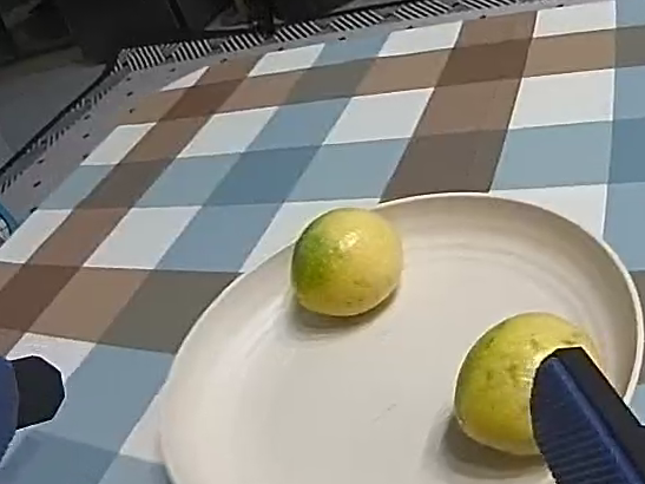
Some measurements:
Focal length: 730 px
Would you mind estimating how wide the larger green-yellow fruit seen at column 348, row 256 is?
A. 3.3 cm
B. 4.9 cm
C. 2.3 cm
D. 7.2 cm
B
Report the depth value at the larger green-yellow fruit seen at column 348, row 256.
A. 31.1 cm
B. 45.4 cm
A
